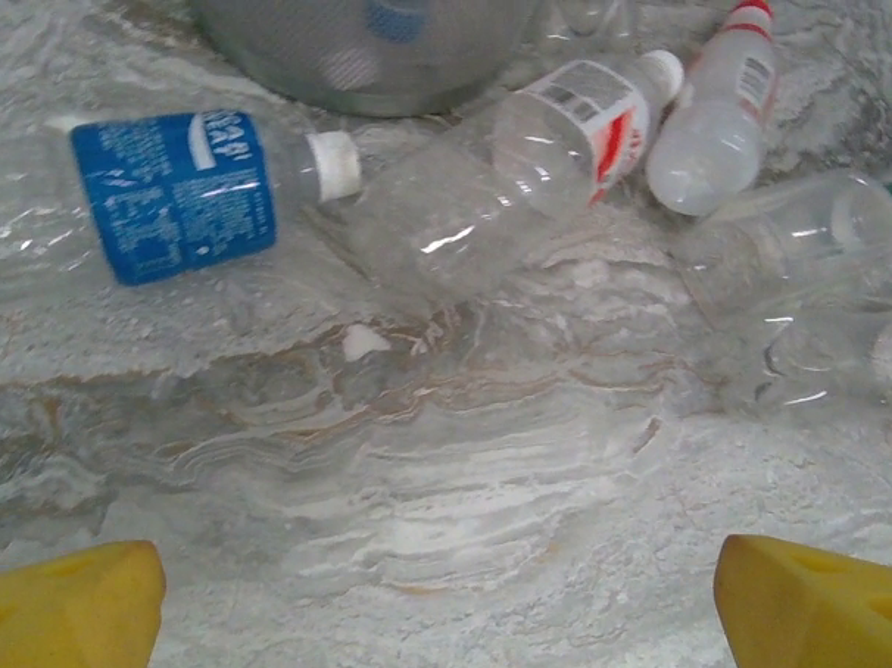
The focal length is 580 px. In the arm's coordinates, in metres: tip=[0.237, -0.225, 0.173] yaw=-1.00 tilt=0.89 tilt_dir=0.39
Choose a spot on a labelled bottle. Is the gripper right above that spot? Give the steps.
Labelled bottle: at (707, 153)
Where the gripper would land: (350, 597)
Gap right in the picture: about 0.168 m
Gap up in the picture: about 0.213 m
Picture right, in the arm's axes = (cos(yaw), sin(yaw)) = (cos(-1.00), sin(-1.00)) = (0.540, -0.841)
Picture up, in the arm's axes = (-sin(yaw), cos(yaw)) = (0.841, 0.540)
Move = gap right * picture right + gap up * picture up = 0.168 * (0.540, -0.841) + 0.213 * (0.841, 0.540) = (0.270, -0.026) m
Target = tip + move = (0.237, -0.225) + (0.270, -0.026) = (0.507, -0.251) m
Length of the move = sqrt(0.270^2 + (-0.026)^2) = 0.271 m
Lined up (within 0.02 m)? 0.271 >= 0.02, so no
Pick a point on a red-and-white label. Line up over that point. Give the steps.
Red-and-white label: at (586, 91)
Where the gripper would land: (350, 597)
Gap right in the picture: about 0.095 m
Gap up in the picture: about 0.227 m
Picture right, in the arm's axes = (cos(yaw), sin(yaw)) = (cos(-1.00), sin(-1.00)) = (0.540, -0.841)
Picture up, in the arm's axes = (-sin(yaw), cos(yaw)) = (0.841, 0.540)
Move = gap right * picture right + gap up * picture up = 0.095 * (0.540, -0.841) + 0.227 * (0.841, 0.540) = (0.242, 0.043) m
Target = tip + move = (0.237, -0.225) + (0.242, 0.043) = (0.479, -0.182) m
Length of the move = sqrt(0.242^2 + 0.043^2) = 0.246 m
Lined up to begin with (within 0.02 m)? 0.246 >= 0.02, so no
